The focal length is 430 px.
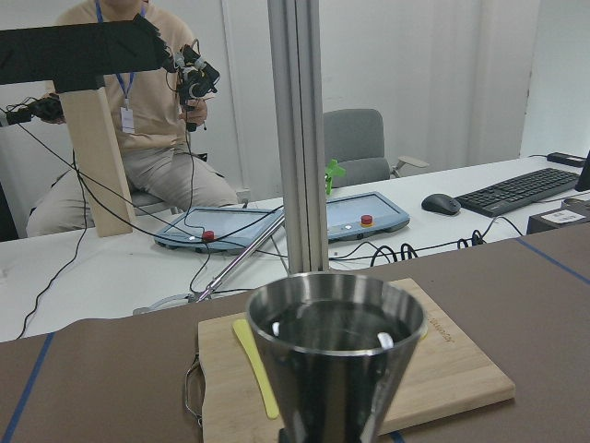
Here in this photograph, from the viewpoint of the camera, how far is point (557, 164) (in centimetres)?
149.7

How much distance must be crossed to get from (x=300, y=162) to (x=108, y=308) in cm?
53.9

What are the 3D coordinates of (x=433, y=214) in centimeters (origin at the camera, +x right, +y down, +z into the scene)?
(37.9, -2.6, 117.6)

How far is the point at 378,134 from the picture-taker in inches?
84.38

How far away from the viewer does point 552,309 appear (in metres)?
0.595

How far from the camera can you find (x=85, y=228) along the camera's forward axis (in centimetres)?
134.3

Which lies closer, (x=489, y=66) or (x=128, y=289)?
(x=128, y=289)

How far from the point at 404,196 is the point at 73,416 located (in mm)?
1067

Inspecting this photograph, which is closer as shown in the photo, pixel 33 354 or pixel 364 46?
pixel 33 354

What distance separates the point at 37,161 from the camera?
7.443 feet

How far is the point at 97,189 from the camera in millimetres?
1154

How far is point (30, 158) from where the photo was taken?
2255 mm

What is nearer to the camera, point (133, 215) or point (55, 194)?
point (133, 215)

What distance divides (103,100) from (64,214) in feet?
1.413

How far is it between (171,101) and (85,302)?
3.016ft

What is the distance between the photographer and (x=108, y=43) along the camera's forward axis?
1.037 meters

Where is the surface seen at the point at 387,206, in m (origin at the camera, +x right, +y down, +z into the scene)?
(0.253, -0.049, 1.179)
